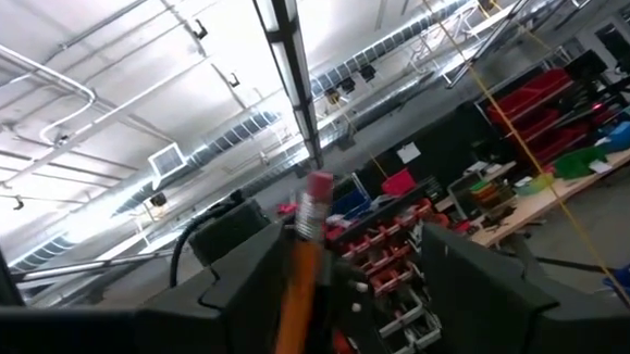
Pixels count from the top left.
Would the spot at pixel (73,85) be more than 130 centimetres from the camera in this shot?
yes
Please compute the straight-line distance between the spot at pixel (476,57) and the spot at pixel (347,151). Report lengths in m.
2.134 metres
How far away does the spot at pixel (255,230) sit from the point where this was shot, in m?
It's about 0.273 metres away.
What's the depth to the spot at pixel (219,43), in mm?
That's 3081 millimetres.
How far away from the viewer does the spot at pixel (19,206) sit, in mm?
I'd say 3307 millimetres.
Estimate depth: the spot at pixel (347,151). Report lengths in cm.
Roughly 479.1 centimetres.
